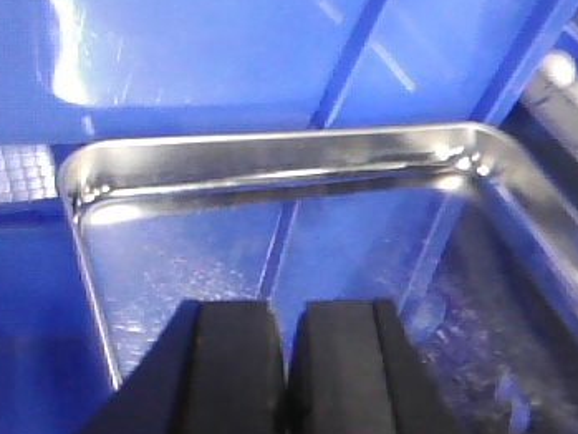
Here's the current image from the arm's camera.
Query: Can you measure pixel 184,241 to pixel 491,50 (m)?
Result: 0.198 meters.
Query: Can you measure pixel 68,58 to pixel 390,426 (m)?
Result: 0.269 meters.
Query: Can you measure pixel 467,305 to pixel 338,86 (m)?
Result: 0.123 meters.
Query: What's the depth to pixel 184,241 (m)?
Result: 0.381 meters.
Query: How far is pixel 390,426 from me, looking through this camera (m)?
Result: 0.088 meters.
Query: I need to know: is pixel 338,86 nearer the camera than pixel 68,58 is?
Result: No.
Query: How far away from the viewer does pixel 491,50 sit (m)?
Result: 0.443 meters.
